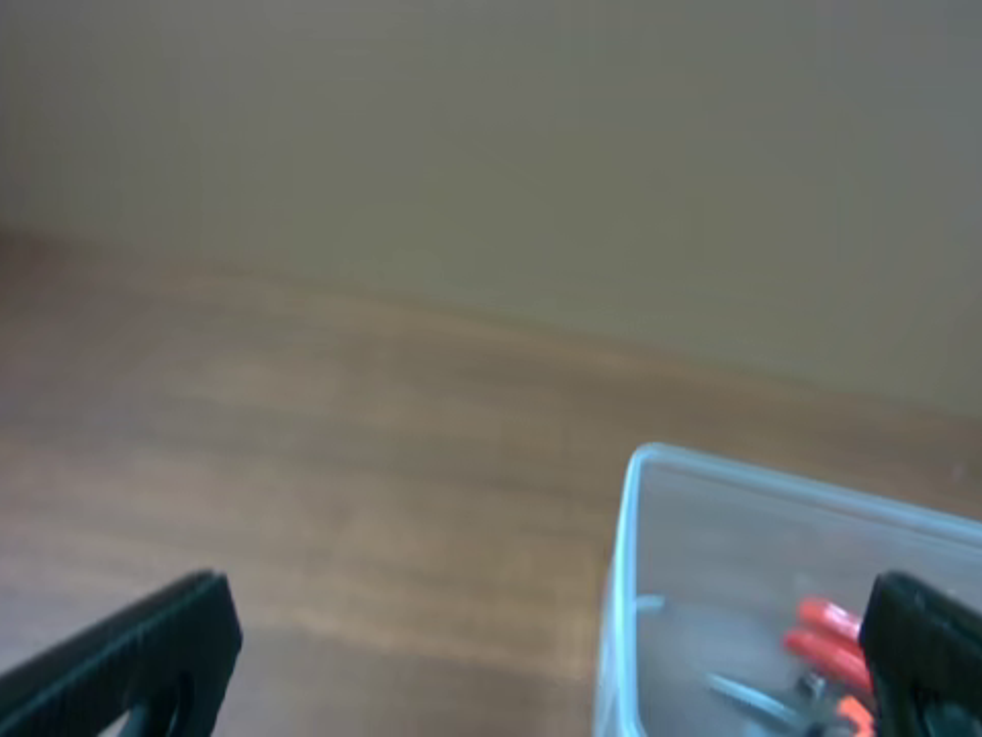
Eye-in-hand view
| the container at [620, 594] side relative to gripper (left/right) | Right. |
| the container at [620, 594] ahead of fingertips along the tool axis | 14 centimetres. |
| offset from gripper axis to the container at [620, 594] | Right by 3 centimetres; down by 13 centimetres. |
